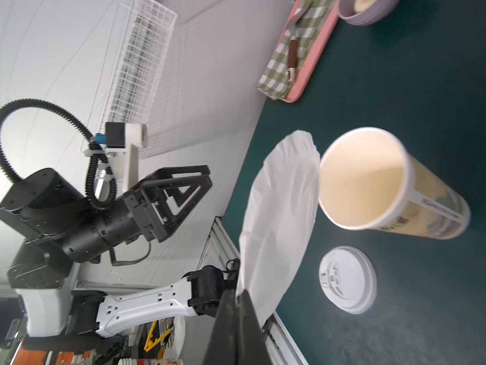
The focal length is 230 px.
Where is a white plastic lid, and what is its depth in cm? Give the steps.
Pixel: (347, 274)
Edges: (324, 292), (373, 268)
Apparent span = sqrt((373 - 324)^2 + (292 - 268)^2) = 55 px
Physical span: about 8.1 cm
Depth = focal length * physical span / apparent span = 230 * 8.1 / 55 = 33.9 cm
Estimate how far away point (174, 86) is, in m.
0.68
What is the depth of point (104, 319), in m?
0.45
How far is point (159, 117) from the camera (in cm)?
69.1
